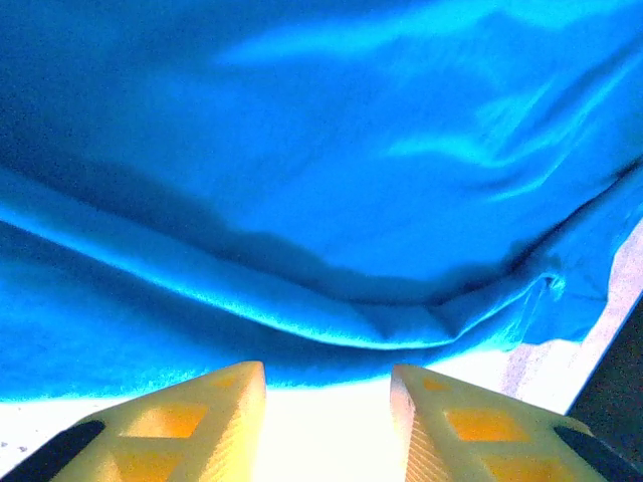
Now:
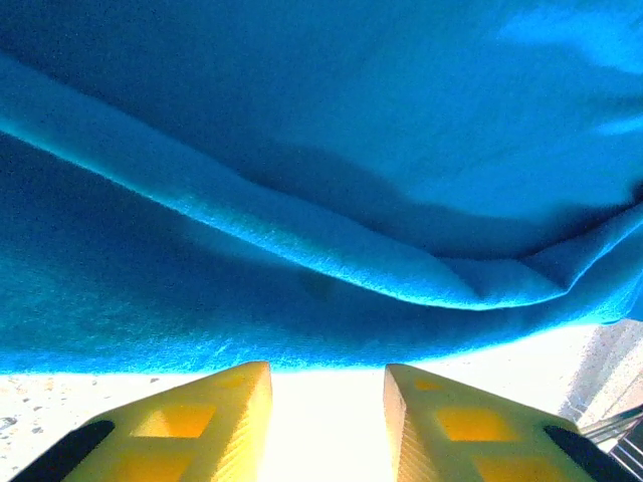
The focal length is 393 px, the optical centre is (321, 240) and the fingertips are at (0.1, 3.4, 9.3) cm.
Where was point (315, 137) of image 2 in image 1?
[261, 224]
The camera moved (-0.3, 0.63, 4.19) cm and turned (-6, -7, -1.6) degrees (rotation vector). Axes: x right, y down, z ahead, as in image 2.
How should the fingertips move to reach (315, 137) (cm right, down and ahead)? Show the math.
Match in image 1: (261, 224)
Lens distortion: small
With the camera's turn undone = (261, 224) rotated by (6, 7, 1.6) degrees = (310, 182)
Disparity in y = 182 - 137 = 45 px
Pixels from centre = 182 - 240 = -58 px
Depth = (focal length · move down - pixels from centre · move ahead) / disparity = (393 · 0.63 - (-58) · 4.19) / 45 = (247.59 - (-243.02)) / 45 = 490.61 / 45 = 10.9 cm
Right of the camera = (x - centre x) · depth / focal length = (315 - 321) · 10.9 / 393 = -0.2 cm
Down from the camera = (y - centre y) · depth / focal length = (137 - 240) · 10.9 / 393 = -2.9 cm
From the fingertips = (right, down, depth) - fingertips = (-0.2, -2.9, 10.9) - (0.1, 3.4, 9.3) = (-0.3, -6.3, 1.6) cm
Between the fingers? no
